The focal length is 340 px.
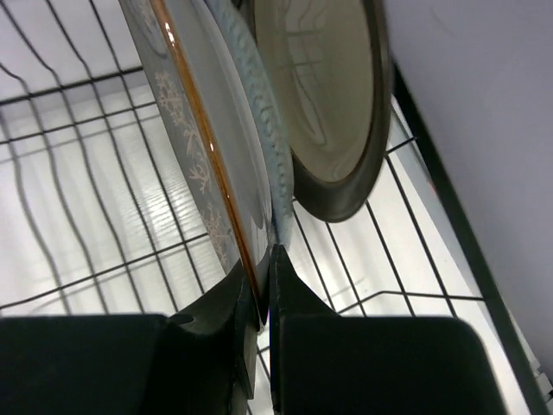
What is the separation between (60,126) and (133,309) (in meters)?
0.185

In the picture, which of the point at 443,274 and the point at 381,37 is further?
the point at 443,274

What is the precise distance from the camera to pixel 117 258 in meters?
0.309

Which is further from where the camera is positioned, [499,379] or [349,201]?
[499,379]

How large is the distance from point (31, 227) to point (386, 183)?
35.1 centimetres

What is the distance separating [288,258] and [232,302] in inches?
1.70

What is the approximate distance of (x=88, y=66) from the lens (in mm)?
336

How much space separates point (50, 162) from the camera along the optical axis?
0.313 m

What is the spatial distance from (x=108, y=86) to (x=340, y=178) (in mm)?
258

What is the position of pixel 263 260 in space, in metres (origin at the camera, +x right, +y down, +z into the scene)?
(-0.005, 0.018, 0.123)

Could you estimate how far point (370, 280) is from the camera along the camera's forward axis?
1.157 ft

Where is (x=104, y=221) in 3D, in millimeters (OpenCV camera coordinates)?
(-160, 11, 313)

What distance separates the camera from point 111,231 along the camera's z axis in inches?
12.30

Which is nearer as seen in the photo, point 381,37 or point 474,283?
point 381,37

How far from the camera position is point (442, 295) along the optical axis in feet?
1.206

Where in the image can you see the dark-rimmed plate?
(324, 95)

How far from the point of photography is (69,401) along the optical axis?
0.029 meters

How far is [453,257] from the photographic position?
380 mm
